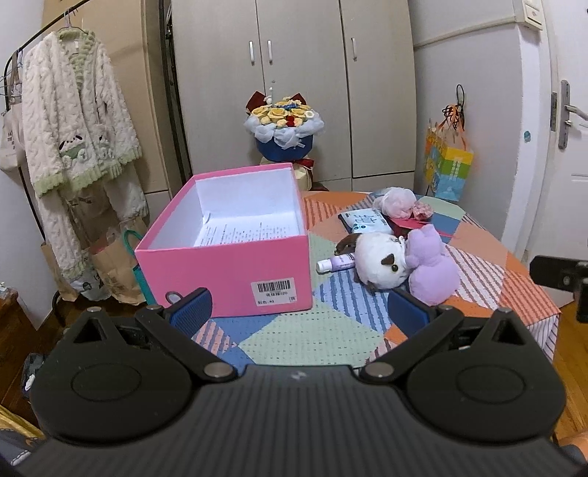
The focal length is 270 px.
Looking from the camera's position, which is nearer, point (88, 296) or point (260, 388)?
point (260, 388)

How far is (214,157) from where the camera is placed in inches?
43.26

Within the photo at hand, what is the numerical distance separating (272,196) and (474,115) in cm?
76.9

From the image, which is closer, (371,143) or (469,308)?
(469,308)

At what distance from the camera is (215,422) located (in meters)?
0.042

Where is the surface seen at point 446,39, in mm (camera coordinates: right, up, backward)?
(595, 744, -775)

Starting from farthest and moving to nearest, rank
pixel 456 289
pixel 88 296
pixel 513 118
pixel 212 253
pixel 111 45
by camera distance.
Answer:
pixel 88 296 > pixel 111 45 > pixel 513 118 > pixel 456 289 > pixel 212 253

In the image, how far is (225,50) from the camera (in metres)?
0.903

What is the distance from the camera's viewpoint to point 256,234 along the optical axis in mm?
511

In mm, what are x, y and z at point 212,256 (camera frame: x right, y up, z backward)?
(-90, -32, -282)

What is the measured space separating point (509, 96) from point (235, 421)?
0.921 metres

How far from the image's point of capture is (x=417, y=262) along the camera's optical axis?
31.3 centimetres

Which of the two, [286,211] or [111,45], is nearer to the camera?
[286,211]

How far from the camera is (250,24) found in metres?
0.866

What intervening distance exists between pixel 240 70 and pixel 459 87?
0.854 meters

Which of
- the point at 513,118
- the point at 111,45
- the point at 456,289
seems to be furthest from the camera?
the point at 111,45

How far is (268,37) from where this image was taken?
0.905 m

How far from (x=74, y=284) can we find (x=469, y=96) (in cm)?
185.3

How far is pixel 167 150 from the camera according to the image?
1194 mm

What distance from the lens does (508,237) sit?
2.302 ft

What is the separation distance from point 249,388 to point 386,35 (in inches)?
52.10

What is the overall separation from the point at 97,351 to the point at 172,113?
920mm

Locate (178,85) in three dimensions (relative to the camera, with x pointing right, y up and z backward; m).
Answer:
(-0.478, 0.571, -0.935)
